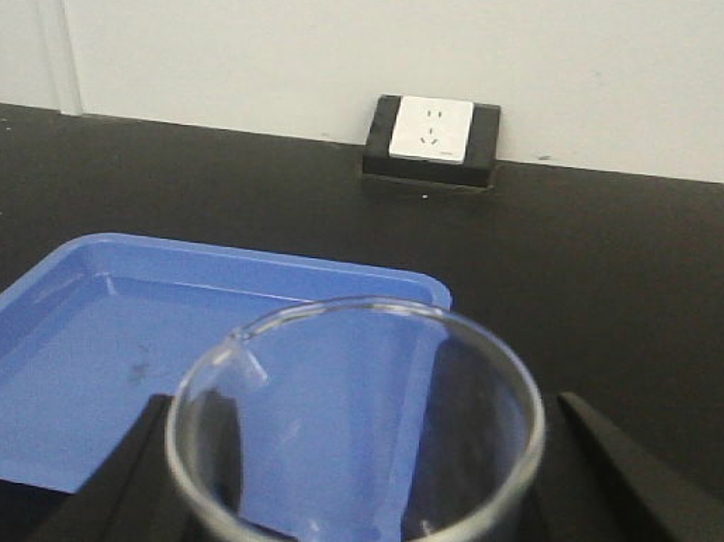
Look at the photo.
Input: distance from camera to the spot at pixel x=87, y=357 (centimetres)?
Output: I'd say 50.4 cm.
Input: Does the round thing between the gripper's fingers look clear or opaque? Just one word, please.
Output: Clear
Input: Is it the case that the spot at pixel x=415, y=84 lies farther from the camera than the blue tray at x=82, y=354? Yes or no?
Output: Yes
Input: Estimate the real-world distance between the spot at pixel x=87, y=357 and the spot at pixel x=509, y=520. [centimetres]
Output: Around 46.8 cm.
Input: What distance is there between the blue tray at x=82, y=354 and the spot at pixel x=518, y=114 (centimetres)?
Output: ~55.3 cm
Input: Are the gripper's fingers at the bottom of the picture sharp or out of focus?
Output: Blurry and out of focus
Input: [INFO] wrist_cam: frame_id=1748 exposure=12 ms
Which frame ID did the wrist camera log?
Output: Frame ID 1748
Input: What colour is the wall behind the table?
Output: The wall is white.
